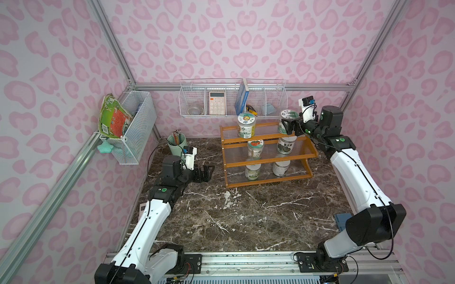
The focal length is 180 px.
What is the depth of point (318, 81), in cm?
97.7
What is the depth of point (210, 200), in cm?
93.8
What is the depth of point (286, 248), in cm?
78.9
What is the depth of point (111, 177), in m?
0.827
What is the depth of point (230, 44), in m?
0.838
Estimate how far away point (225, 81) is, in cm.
97.7
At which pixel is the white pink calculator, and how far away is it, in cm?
(217, 105), 96.1 cm
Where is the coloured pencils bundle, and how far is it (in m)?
(176, 133), 1.008 m
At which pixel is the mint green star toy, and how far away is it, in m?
(105, 147), 0.637 m
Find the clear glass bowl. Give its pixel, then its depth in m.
(194, 110), 0.972 m
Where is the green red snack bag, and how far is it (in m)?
(114, 120), 0.751 m
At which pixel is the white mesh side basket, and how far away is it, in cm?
(128, 149), 73.8 cm
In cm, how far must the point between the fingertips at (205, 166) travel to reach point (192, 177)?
12.0
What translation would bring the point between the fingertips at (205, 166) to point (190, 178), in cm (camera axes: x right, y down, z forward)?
-4.0, 3.6, -12.0
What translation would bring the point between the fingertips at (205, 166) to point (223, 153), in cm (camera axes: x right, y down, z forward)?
7.1, -5.3, 11.9
